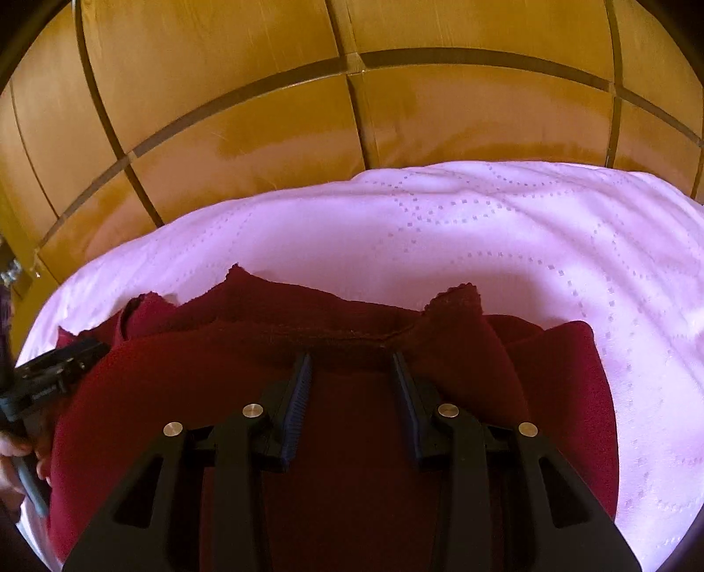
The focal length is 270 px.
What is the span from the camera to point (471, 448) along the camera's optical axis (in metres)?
0.06

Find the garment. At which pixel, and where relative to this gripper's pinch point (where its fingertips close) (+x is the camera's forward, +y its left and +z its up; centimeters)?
(352, 440), offset (-3.4, 0.1, -2.0)

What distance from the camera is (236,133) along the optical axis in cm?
28.6

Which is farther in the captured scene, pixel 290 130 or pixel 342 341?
pixel 290 130

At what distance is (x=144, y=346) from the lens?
0.13 meters

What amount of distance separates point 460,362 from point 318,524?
86 millimetres

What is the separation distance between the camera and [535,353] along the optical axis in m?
0.10

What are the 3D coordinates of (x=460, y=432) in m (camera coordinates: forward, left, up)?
(0.065, -0.031, -0.039)

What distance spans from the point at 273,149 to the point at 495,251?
0.29 meters

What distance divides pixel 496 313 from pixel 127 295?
0.38 metres

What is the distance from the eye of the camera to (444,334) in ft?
0.39

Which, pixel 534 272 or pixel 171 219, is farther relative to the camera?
pixel 171 219

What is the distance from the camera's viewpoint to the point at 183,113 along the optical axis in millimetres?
252

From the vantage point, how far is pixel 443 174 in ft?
0.84

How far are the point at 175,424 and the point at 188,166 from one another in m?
0.39

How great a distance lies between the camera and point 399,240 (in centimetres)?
19.8

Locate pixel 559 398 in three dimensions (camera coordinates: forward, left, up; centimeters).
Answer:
(8.6, -8.9, -4.5)
